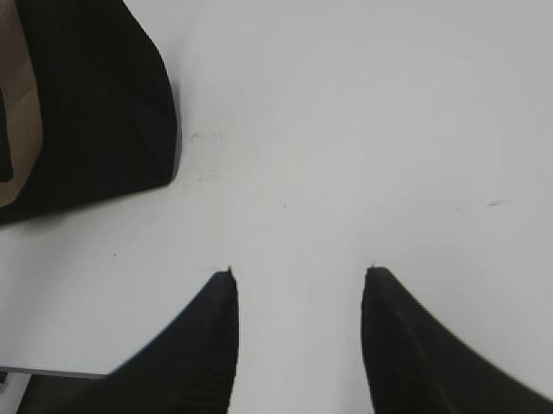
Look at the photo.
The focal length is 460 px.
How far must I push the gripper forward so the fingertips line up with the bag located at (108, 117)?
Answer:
10.8 in.
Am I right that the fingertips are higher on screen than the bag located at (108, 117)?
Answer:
No.
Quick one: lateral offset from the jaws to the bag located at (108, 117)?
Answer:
Left 5.8 in.
